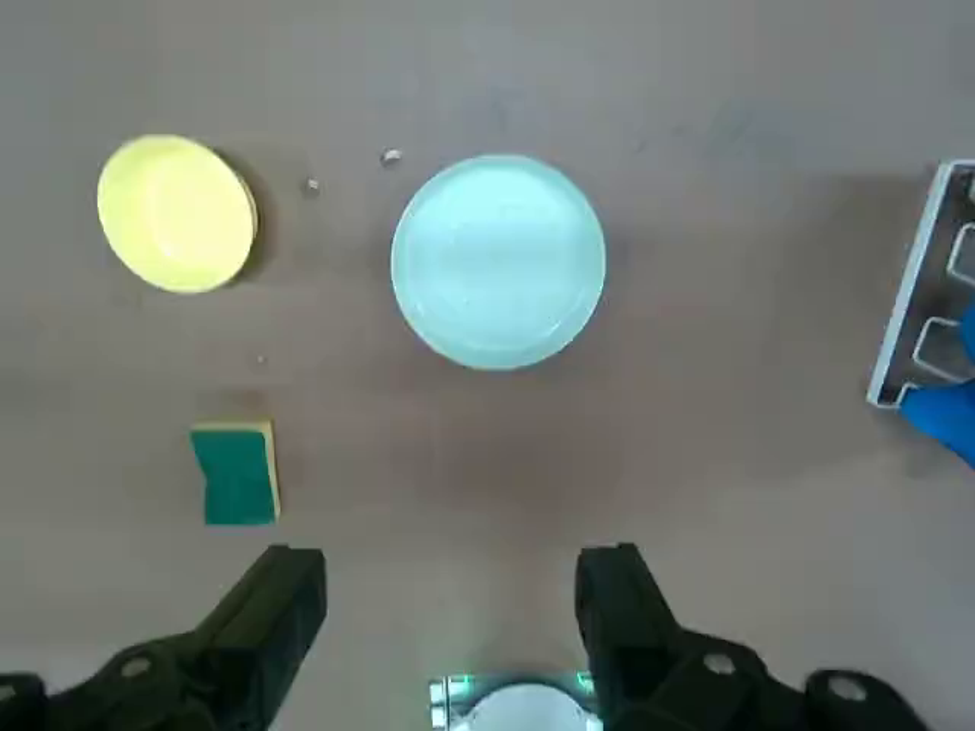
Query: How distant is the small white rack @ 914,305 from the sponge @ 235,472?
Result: 65.3 centimeters
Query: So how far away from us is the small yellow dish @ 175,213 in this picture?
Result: 49.4 centimeters
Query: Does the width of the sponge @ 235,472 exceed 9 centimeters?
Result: no
